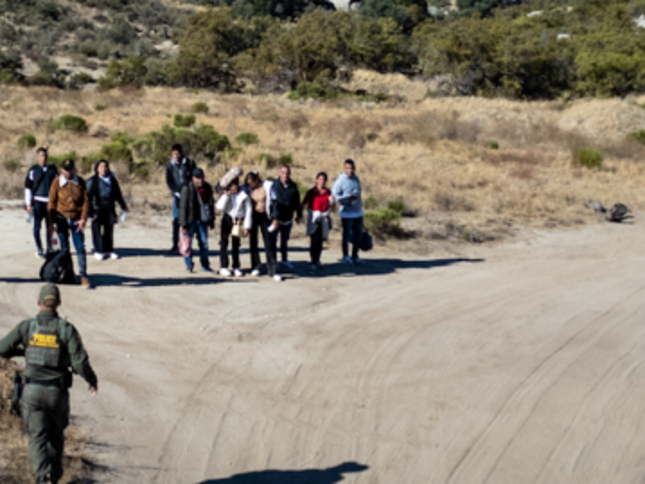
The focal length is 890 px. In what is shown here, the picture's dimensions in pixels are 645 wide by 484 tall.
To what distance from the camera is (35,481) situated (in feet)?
26.3

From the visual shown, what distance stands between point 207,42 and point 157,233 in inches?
1232

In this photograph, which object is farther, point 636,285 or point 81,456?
point 636,285

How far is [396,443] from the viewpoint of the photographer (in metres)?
9.20

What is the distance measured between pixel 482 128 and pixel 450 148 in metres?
5.50

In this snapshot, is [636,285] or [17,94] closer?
[636,285]

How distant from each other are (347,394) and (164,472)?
2605 millimetres

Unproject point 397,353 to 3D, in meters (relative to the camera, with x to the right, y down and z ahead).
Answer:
(1.01, 1.46, 11.80)

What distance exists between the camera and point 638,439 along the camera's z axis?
370 inches

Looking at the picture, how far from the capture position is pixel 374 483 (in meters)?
8.38

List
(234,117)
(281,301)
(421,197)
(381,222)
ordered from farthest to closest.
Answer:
1. (234,117)
2. (421,197)
3. (381,222)
4. (281,301)

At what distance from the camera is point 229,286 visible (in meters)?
14.6

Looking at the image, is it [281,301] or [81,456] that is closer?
[81,456]

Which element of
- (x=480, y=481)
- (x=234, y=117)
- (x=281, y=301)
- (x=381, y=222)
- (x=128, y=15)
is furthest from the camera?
(x=128, y=15)

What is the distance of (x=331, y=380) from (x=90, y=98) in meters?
31.1

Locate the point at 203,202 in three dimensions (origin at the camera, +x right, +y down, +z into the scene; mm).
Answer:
(-1932, -665, 14877)

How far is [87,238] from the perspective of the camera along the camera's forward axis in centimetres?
1774

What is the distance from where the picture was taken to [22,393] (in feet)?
24.8

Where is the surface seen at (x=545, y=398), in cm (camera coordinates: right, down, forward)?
(261, 182, 1037)

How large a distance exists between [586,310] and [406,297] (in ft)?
9.41

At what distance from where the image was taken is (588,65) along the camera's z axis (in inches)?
1830

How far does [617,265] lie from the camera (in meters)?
17.2

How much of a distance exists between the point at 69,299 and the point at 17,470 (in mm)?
5680
